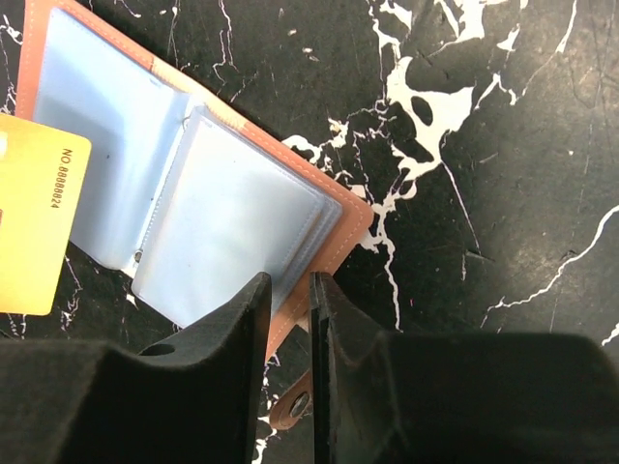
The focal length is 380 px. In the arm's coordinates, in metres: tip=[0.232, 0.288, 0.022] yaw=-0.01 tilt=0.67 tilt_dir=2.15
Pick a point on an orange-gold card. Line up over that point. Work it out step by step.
Orange-gold card: pixel (35, 221)
Going straight down, the gripper lands at: (290, 277)
Error right in the picture: about -0.085 m
Error up in the picture: about 0.023 m
Picture right, in the arm's axes = (cos(yaw), sin(yaw)) = (cos(-0.01), sin(-0.01)) = (1.000, -0.010)
Picture up, in the arm's axes = (-sin(yaw), cos(yaw)) = (0.010, 1.000)
Move = error right * picture right + error up * picture up = -0.085 * (1.000, -0.010) + 0.023 * (0.010, 1.000) = (-0.085, 0.024) m
New position = tip + move = (0.232, 0.288) + (-0.085, 0.024) = (0.147, 0.312) m
Length of the move = sqrt((-0.085)^2 + 0.024^2) = 0.088 m
Lined up to begin with (within 0.02 m)? 0.088 >= 0.02, so no
